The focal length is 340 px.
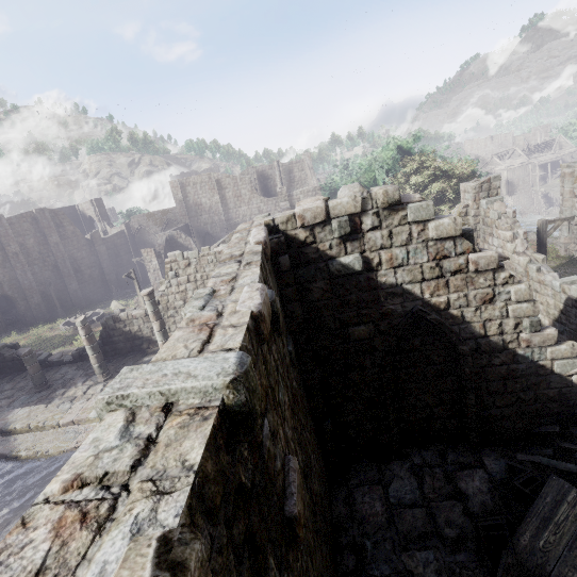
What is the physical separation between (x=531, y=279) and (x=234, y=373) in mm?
15295

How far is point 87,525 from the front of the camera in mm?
1124

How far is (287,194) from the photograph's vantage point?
47298mm

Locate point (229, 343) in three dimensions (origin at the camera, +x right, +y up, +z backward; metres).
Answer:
(-0.41, -0.37, -2.33)

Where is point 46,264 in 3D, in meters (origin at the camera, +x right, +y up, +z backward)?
(-28.06, 2.85, -38.68)

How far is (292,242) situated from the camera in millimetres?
7197

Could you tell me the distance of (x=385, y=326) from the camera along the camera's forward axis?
7.85 metres

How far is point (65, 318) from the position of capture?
35.8m

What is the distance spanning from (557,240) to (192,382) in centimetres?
3106

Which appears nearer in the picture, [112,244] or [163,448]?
[163,448]

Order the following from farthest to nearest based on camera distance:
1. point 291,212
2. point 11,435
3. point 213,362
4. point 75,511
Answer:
point 11,435 → point 291,212 → point 213,362 → point 75,511

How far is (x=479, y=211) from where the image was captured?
16193mm

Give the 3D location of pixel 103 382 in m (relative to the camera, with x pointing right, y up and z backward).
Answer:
(-9.05, -4.56, -16.62)

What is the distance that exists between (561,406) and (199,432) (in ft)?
33.9

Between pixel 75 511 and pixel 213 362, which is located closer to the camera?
pixel 75 511

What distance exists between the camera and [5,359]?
63.8 feet

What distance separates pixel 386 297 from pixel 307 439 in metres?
3.49

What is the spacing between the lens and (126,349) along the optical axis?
1911cm

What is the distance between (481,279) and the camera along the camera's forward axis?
7.55 m

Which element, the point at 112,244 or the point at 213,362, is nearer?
the point at 213,362

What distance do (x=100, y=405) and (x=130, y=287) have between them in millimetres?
49806

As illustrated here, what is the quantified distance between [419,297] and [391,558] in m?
5.39

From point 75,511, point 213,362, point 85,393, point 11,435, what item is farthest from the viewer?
point 85,393
